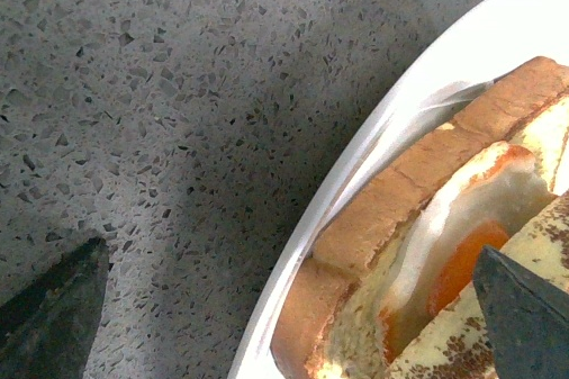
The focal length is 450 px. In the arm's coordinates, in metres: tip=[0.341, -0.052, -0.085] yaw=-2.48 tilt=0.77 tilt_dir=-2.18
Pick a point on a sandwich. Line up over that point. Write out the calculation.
Sandwich: pixel (391, 214)
Spot straight below the gripper: (222, 223)
Gap right in the image ≈ 0.048 m
Gap up in the image ≈ -0.003 m
Image right, in the arm's axes = (cos(yaw), sin(yaw)) = (cos(-2.48), sin(-2.48)) = (-0.789, -0.614)
Image up, in the arm's axes = (-sin(yaw), cos(yaw)) = (0.614, -0.789)
Move = gap right × image right + gap up × image up = 0.048 × (-0.789, -0.614) + (-0.003) × (0.614, -0.789) = (-0.040, -0.027) m
New position = tip + move = (0.341, -0.052) + (-0.040, -0.027) = (0.301, -0.079) m
Distance to move = √((-0.040)² + (-0.027)²) = 0.048 m
Lined up before the move (within 0.02 m)? 0.048 ≥ 0.02, so no
